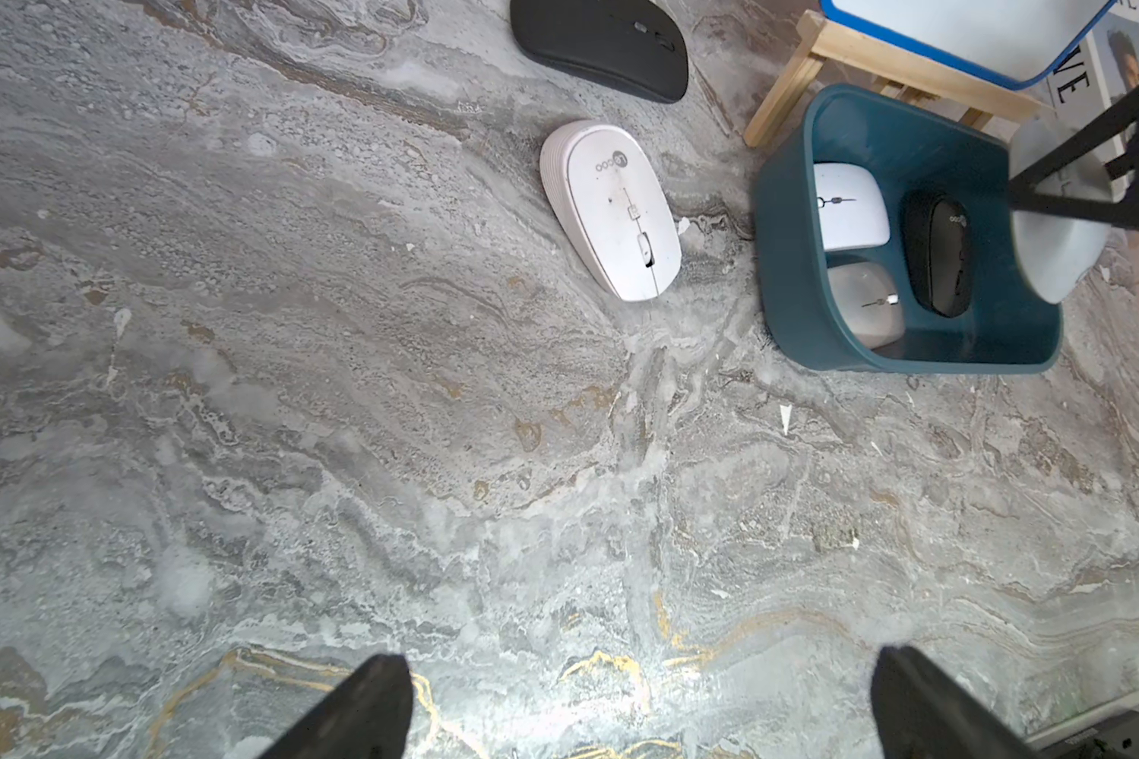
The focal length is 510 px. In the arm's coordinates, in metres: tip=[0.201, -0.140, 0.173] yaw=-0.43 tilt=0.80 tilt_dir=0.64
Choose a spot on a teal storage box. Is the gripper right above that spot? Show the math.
Teal storage box: at (915, 150)
Going straight down, the gripper lands at: (489, 562)
Offset right in the image ≈ 0.275 m
Offset up in the image ≈ 0.250 m
Image right, in the arm's axes = (cos(yaw), sin(yaw)) = (cos(-0.43), sin(-0.43)) = (0.909, -0.417)
Image up, in the arm's axes = (-sin(yaw), cos(yaw)) = (0.417, 0.909)
Move = offset right × image right + offset up × image up = 0.275 × (0.909, -0.417) + 0.250 × (0.417, 0.909) = (0.354, 0.113) m
Goal = tip + move = (0.201, -0.140) + (0.354, 0.113) = (0.555, -0.027) m
Length of the move = √(0.354² + 0.113²) = 0.372 m
Lined up (within 0.02 m)? 0.372 ≥ 0.02, so no
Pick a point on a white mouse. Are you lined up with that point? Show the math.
White mouse: at (602, 185)
Going straight down, the gripper lands at: (489, 562)
Offset right in the image ≈ 0.042 m
Offset up in the image ≈ 0.173 m
Image right, in the arm's axes = (cos(yaw), sin(yaw)) = (cos(-0.43), sin(-0.43)) = (0.909, -0.417)
Image up, in the arm's axes = (-sin(yaw), cos(yaw)) = (0.417, 0.909)
Move = offset right × image right + offset up × image up = 0.042 × (0.909, -0.417) + 0.173 × (0.417, 0.909) = (0.110, 0.140) m
Goal = tip + move = (0.201, -0.140) + (0.110, 0.140) = (0.311, 0.000) m
Length of the move = √(0.110² + 0.140²) = 0.178 m
Lined up (within 0.02 m)? 0.178 ≥ 0.02, so no
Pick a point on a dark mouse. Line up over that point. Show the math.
Dark mouse: at (586, 27)
Going straight down, the gripper lands at: (489, 562)
Offset right in the image ≈ 0.035 m
Offset up in the image ≈ 0.268 m
Image right, in the arm's axes = (cos(yaw), sin(yaw)) = (cos(-0.43), sin(-0.43)) = (0.909, -0.417)
Image up, in the arm's axes = (-sin(yaw), cos(yaw)) = (0.417, 0.909)
Move = offset right × image right + offset up × image up = 0.035 × (0.909, -0.417) + 0.268 × (0.417, 0.909) = (0.144, 0.229) m
Goal = tip + move = (0.201, -0.140) + (0.144, 0.229) = (0.345, 0.089) m
Length of the move = √(0.144² + 0.229²) = 0.271 m
Lined up to begin with (within 0.02 m)? 0.271 ≥ 0.02, so no
